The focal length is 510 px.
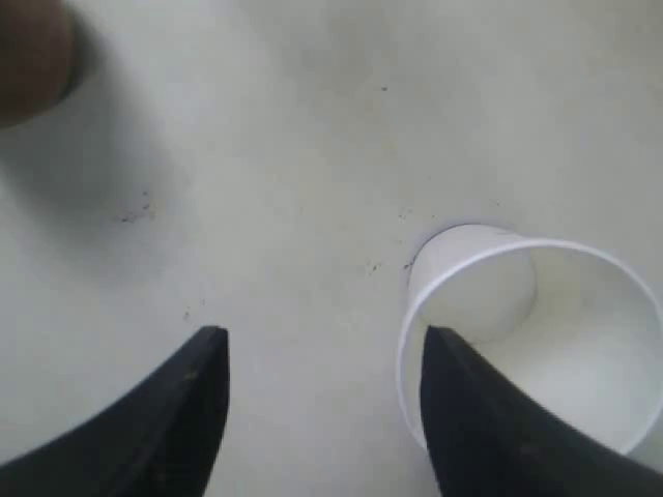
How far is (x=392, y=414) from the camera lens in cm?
23.6

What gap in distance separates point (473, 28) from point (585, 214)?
0.088 metres

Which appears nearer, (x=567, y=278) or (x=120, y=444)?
(x=120, y=444)

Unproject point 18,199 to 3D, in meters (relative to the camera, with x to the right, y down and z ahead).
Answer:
(-0.144, -0.013, 0.237)

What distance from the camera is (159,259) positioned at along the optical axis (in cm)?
23.5

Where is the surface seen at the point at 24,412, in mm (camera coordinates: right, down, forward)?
(-152, 93, 256)

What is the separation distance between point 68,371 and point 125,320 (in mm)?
41

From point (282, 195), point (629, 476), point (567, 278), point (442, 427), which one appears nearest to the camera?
point (629, 476)

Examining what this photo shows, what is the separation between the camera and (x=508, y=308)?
21.9 cm

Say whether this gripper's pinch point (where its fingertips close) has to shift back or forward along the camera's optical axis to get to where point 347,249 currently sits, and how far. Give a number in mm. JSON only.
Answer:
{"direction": "forward", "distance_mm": 105}

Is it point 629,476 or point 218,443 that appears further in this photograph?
point 218,443

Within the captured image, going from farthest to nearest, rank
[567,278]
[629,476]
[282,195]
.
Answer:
[282,195]
[567,278]
[629,476]

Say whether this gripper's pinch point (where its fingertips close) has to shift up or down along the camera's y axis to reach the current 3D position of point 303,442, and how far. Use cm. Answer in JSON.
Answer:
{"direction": "down", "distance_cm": 7.0}

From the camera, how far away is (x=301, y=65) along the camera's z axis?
0.214 meters

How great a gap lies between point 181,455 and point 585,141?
19.0cm

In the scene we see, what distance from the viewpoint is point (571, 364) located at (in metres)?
0.178

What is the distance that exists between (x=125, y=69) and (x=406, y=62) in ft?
0.393

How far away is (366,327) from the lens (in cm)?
23.0

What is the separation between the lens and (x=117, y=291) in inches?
9.45

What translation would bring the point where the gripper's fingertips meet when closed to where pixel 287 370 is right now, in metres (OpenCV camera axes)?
(-0.019, 0.035, 0.117)

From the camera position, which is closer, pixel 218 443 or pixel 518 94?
pixel 218 443

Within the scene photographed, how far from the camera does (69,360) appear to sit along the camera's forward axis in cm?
24.9

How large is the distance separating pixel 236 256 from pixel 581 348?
0.142 meters

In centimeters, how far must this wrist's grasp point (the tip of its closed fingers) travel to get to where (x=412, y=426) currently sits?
4.4

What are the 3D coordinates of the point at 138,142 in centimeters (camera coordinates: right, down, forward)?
(-8.5, -3.7, 22.7)

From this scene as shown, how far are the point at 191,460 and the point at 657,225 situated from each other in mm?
201

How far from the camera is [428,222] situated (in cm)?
21.9
